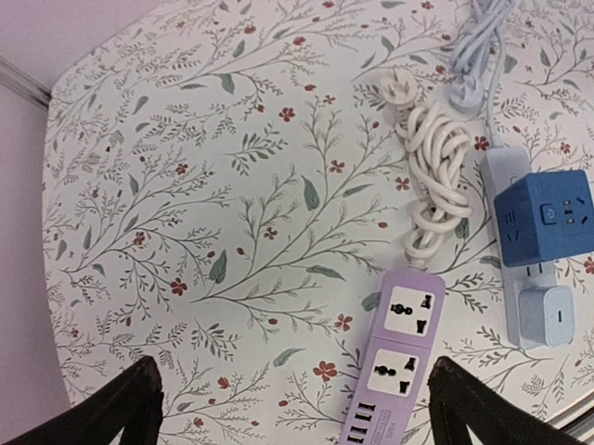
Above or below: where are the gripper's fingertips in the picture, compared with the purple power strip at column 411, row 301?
Below.
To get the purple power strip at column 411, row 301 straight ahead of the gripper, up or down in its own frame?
Down.
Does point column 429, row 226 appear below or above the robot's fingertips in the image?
Above.
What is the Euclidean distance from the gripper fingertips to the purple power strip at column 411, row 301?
156 millimeters.
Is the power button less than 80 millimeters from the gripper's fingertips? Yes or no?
No.
